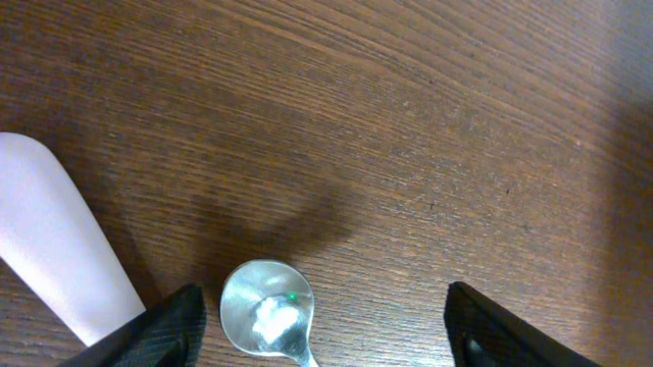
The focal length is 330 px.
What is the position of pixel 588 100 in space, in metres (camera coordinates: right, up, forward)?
(0.131, 0.042, 0.164)

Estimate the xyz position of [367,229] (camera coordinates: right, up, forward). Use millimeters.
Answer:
(15, -16, 120)

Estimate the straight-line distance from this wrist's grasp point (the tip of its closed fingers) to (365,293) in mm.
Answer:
28

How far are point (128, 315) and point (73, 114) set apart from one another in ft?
0.19

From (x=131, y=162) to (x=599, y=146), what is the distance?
20.6cm

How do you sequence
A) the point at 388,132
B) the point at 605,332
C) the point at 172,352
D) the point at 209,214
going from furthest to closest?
the point at 605,332 → the point at 388,132 → the point at 209,214 → the point at 172,352

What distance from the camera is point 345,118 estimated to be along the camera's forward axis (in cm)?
12.0

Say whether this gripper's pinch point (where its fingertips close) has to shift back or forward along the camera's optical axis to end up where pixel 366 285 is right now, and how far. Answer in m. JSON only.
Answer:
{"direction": "forward", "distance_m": 0.023}

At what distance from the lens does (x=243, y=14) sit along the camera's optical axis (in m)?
0.11

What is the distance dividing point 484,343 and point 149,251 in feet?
0.30

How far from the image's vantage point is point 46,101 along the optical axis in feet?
0.30

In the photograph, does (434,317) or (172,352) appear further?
(434,317)

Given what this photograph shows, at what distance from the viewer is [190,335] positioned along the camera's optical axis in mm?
86

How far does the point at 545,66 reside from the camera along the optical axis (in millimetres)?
156

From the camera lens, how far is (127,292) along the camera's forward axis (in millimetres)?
92

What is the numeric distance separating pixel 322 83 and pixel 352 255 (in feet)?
0.20

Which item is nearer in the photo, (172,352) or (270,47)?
(172,352)

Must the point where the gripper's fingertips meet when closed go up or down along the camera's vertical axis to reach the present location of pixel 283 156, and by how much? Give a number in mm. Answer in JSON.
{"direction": "up", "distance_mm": 43}

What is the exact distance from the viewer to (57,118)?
91mm

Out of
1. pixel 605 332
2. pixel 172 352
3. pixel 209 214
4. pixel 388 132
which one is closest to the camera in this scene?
pixel 172 352

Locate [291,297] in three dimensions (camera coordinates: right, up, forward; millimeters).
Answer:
(-11, -33, 97)

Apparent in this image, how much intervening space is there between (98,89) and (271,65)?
5.2 centimetres

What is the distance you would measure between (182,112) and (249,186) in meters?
0.03

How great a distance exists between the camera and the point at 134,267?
95mm

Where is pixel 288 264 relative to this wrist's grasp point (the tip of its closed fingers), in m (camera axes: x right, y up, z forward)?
(-0.012, 0.007, 0.014)

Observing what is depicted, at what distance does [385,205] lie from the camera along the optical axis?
123mm

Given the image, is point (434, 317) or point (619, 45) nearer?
point (434, 317)
